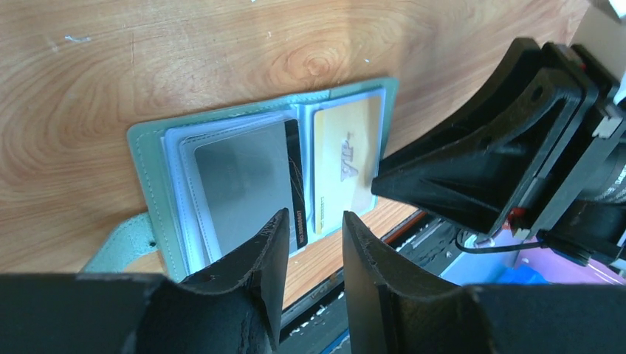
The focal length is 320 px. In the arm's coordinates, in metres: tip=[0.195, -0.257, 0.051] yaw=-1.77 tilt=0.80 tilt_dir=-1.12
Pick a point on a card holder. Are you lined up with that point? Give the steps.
Card holder: pixel (231, 165)
Going straight down, the gripper lands at: (273, 189)
Gap right in the picture: about -0.022 m
Gap up in the picture: about 0.019 m
Picture right, in the arm's axes = (cos(yaw), sin(yaw)) = (cos(-1.77), sin(-1.77)) = (-0.198, -0.980)
Picture up, in the arm's axes = (-sin(yaw), cos(yaw)) = (0.980, -0.198)
Move = gap right * picture right + gap up * picture up = -0.022 * (-0.198, -0.980) + 0.019 * (0.980, -0.198) = (0.023, 0.018) m
New position = tip + move = (0.195, -0.257) + (0.023, 0.018) = (0.218, -0.239) m
Length of the move = sqrt(0.023^2 + 0.018^2) = 0.029 m
Lined up (within 0.02 m)? 0.029 >= 0.02, so no
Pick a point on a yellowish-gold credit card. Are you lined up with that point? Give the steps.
Yellowish-gold credit card: pixel (346, 123)
Going straight down, the gripper lands at: (273, 189)
Gap right in the picture: about 0.052 m
Gap up in the picture: about 0.029 m
Picture right, in the arm's axes = (cos(yaw), sin(yaw)) = (cos(-1.77), sin(-1.77)) = (-0.198, -0.980)
Picture up, in the arm's axes = (-sin(yaw), cos(yaw)) = (0.980, -0.198)
Move = gap right * picture right + gap up * picture up = 0.052 * (-0.198, -0.980) + 0.029 * (0.980, -0.198) = (0.018, -0.057) m
New position = tip + move = (0.195, -0.257) + (0.018, -0.057) = (0.213, -0.314) m
Length of the move = sqrt(0.018^2 + (-0.057)^2) = 0.060 m
Lined up (within 0.02 m)? 0.060 >= 0.02, so no
